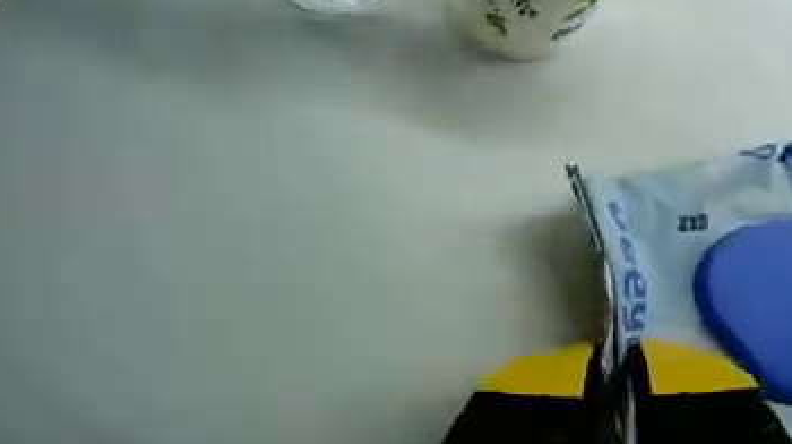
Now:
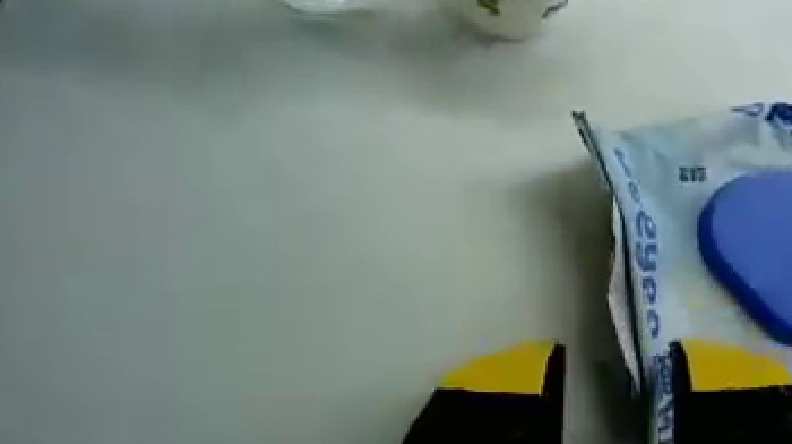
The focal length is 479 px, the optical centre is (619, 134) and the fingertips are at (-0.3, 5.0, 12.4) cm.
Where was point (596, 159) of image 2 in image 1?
[587, 215]
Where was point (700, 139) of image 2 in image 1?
[703, 186]
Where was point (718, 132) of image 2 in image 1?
[724, 178]
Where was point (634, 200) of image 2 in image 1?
[626, 257]
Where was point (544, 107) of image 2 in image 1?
[547, 136]
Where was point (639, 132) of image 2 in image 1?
[638, 178]
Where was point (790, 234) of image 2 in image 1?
[788, 291]
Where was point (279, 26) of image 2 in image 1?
[286, 23]
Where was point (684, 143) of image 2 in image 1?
[686, 191]
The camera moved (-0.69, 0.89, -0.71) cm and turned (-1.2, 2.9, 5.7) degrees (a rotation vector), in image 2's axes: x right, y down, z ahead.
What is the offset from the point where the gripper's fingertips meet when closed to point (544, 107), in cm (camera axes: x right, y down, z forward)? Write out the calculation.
In image 1: (547, 136)
Lens distortion: small
Without the rotation = (547, 136) rotated by (1.2, -2.9, -5.7) degrees = (522, 134)
Disparity in y = 134 - 107 = 27 px
Pixels from centre = 134 - 134 = 0 px
Depth = (focal length * move down - pixels from centre * move ahead) / disparity = (479 * 0.89 - 0 * (-0.71)) / 27 = (426.31 - 0) / 27 = 426.31 / 27 = 15.8 cm
Right of the camera = (x - centre x) * depth / focal length = (544 - 619) * 15.8 / 479 = -2.5 cm
Down from the camera = (y - centre y) * depth / focal length = (107 - 134) * 15.8 / 479 = -0.9 cm
Offset = (right, down, depth) - fingertips = (-2.5, -0.9, 15.8) - (-0.3, 5.0, 12.4) = (-2.2, -5.9, 3.4) cm
Is that point where the fingertips would close? no
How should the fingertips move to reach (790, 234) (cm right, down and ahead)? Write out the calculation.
In image 1: (788, 291)
Lens distortion: too large to triangulate
Estimated depth ~ 17.1 cm
Right of the camera ~ 6.5 cm
Down from the camera ~ 3.8 cm
Offset = (right, down, depth) - fingertips = (6.5, 3.8, 17.1) - (-0.3, 5.0, 12.4) = (6.8, -1.2, 4.7) cm
Is that point where the fingertips would close? no
